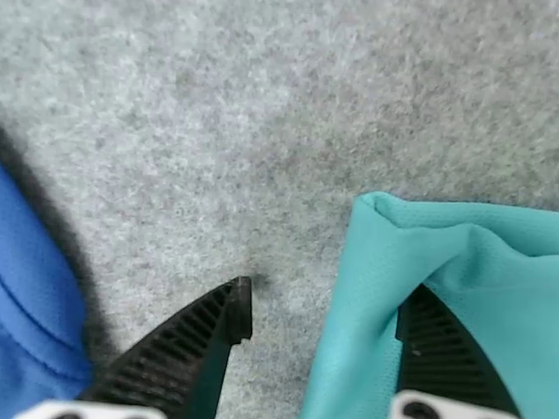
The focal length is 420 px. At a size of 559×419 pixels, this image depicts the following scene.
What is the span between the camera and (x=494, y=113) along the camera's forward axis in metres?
0.111

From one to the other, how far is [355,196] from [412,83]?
0.033 metres

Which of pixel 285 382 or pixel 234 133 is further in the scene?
pixel 285 382

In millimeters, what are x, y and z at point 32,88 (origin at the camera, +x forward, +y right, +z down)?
(108, -64, -32)

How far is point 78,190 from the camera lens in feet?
0.382

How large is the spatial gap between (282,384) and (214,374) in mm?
48

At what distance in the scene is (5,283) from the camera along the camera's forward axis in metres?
0.109

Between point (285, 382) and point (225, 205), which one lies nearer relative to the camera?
point (225, 205)

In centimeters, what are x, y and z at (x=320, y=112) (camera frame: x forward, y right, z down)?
(11.0, 1.1, -2.6)

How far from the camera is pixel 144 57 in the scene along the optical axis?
0.347ft

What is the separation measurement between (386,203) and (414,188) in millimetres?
10

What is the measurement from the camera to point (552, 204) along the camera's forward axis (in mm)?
119

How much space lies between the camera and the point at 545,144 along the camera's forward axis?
4.48 inches

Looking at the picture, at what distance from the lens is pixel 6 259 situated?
0.356 feet

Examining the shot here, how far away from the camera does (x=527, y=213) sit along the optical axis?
0.110 m

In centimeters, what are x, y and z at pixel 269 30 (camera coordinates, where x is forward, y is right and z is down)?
(10.4, -0.3, -4.4)

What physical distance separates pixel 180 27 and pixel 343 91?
44 millimetres

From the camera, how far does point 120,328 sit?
13.1cm

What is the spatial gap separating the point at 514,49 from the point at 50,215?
0.131 m

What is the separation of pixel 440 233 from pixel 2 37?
122 mm
